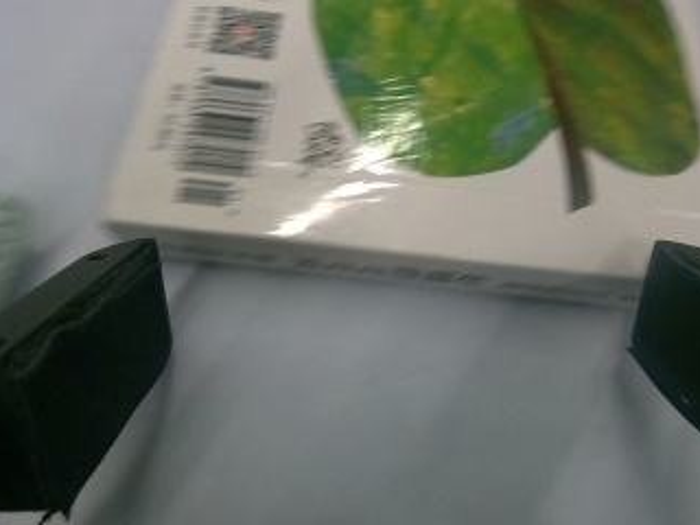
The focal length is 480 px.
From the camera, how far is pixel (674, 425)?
About 3.9 inches.
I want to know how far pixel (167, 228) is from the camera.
About 3.6 inches.
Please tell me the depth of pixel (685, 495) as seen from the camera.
About 3.7 inches.
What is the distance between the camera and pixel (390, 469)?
About 3.6 inches.
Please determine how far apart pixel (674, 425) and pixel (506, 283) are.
About 1.9 inches.
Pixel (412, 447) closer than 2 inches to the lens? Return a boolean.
False
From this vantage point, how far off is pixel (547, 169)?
About 3.9 inches.
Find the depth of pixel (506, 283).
About 3.9 inches.
